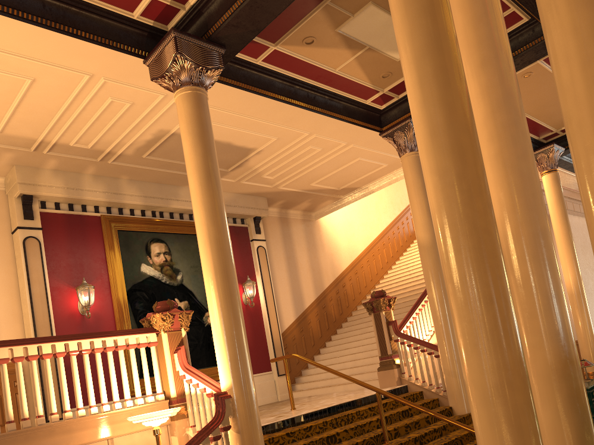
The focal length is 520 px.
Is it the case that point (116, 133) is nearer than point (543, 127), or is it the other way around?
point (116, 133)

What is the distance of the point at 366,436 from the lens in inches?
257

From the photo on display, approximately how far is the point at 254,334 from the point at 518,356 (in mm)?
9386

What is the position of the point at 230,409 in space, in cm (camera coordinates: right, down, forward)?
(-67, 190, 511)

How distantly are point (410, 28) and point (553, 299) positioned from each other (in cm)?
192

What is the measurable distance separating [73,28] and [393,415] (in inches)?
245

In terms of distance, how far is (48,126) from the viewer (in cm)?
818

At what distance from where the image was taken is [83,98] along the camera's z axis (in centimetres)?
768

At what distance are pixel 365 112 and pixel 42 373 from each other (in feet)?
22.1

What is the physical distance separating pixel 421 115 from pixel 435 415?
4301 mm

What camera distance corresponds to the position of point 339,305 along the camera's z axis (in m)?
14.1

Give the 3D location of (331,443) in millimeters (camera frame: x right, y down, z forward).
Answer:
(478, 2866, 6377)

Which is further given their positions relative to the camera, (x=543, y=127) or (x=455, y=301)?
(x=543, y=127)

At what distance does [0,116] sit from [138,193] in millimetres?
3019

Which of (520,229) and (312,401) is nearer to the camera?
(520,229)

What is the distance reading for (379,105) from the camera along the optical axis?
29.5 feet

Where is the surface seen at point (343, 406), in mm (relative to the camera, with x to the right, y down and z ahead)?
(736, 2783, 7523)

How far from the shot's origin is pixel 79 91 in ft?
24.6

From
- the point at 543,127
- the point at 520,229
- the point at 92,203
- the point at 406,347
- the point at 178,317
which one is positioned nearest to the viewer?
the point at 520,229

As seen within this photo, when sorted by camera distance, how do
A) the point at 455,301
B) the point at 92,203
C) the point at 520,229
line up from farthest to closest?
the point at 92,203, the point at 520,229, the point at 455,301

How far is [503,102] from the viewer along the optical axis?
12.0ft

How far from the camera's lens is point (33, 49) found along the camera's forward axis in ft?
21.7

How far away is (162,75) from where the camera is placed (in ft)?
20.1
